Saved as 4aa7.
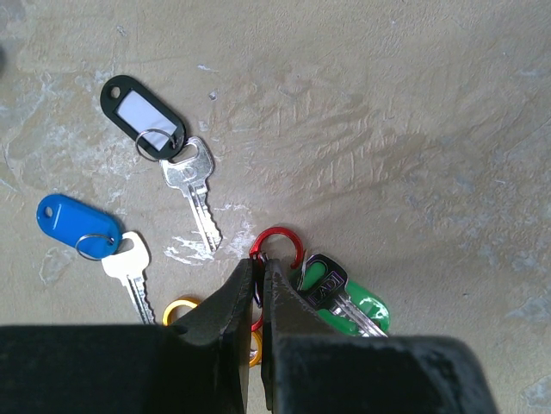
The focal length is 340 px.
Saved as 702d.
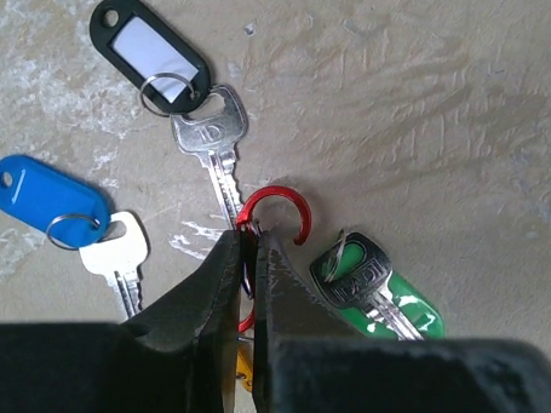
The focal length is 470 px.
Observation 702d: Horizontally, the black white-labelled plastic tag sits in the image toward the left.
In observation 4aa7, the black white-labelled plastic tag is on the left.
